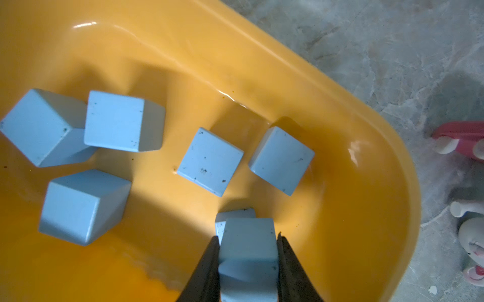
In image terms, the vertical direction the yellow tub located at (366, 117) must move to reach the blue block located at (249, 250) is down.
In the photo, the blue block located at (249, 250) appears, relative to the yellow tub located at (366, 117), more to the left.
